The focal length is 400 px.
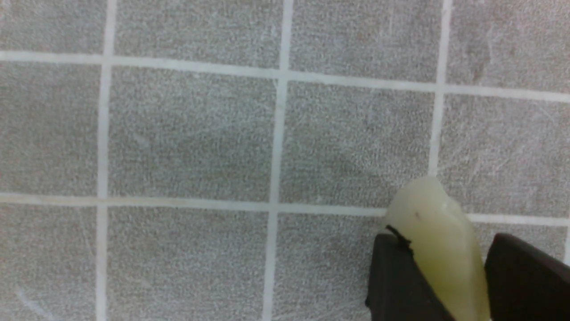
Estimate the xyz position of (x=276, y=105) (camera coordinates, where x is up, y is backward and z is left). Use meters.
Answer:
(0.018, -0.117, 0.003)

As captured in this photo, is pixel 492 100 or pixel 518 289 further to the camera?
pixel 492 100

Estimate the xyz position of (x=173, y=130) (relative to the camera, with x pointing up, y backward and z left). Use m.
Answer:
(0.010, -0.115, 0.033)

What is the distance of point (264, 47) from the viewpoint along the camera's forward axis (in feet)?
0.381

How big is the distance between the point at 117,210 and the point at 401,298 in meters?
0.080

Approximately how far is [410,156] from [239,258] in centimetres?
5.9

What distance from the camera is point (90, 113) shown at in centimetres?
11.3

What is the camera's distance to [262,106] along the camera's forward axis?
0.384 feet

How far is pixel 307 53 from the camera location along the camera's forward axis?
0.117 m

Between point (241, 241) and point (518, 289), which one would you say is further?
point (241, 241)

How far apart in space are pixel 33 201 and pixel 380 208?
9.9cm

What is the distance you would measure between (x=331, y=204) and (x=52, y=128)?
0.269 feet

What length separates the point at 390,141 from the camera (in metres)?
0.121

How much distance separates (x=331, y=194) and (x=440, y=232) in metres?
0.032

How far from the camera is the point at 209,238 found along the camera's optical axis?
11.7 cm

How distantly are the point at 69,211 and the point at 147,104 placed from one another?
0.122 feet

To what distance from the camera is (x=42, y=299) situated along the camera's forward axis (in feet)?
0.375

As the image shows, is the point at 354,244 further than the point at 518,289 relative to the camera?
Yes

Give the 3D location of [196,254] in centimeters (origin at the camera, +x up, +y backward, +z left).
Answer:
(-2.6, -11.7, 2.7)

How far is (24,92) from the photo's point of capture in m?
0.111

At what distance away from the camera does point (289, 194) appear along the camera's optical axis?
0.390 ft
